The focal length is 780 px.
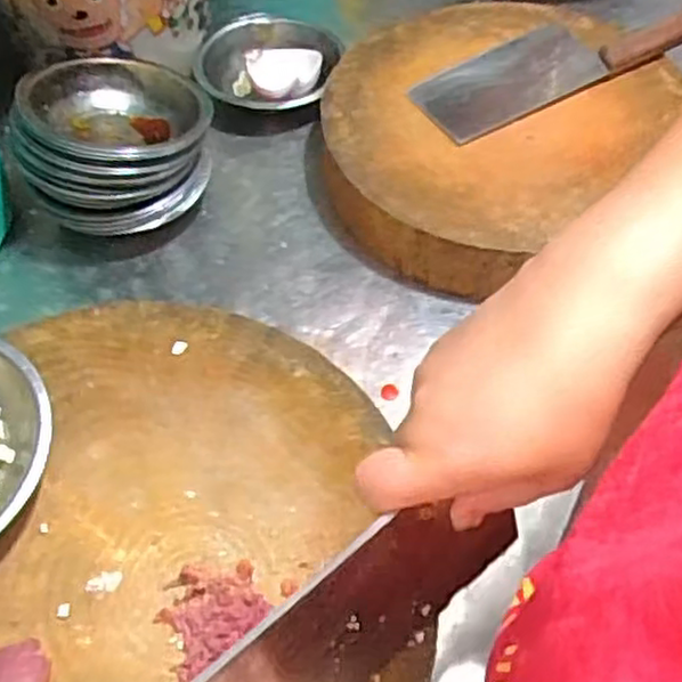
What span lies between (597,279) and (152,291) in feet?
1.604

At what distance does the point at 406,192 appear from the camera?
0.671 metres

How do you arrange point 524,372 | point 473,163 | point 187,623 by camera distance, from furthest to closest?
point 473,163 → point 187,623 → point 524,372

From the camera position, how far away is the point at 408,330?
2.221ft

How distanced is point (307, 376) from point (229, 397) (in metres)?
0.054

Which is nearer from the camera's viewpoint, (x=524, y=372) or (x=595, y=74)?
(x=524, y=372)

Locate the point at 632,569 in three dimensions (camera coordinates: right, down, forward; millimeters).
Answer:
(85, 66, 235)

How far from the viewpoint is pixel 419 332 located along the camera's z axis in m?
0.675

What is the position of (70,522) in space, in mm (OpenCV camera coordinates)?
(-166, 110, 481)

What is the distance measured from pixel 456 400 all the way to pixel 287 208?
506mm

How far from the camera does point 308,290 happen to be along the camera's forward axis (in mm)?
703

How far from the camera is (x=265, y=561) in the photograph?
1.530ft

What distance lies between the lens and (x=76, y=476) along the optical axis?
0.499 m

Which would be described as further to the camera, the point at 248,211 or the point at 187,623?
the point at 248,211

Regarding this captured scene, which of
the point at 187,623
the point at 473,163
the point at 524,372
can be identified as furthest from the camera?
the point at 473,163

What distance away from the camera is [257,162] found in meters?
0.801

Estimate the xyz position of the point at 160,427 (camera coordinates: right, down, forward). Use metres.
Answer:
(-0.120, 0.056, 0.518)

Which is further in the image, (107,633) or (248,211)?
(248,211)

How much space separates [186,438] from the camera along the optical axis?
513mm

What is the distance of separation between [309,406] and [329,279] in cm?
21.9

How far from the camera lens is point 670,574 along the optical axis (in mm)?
218

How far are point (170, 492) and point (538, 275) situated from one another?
0.957ft

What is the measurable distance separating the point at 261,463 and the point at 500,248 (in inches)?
10.79
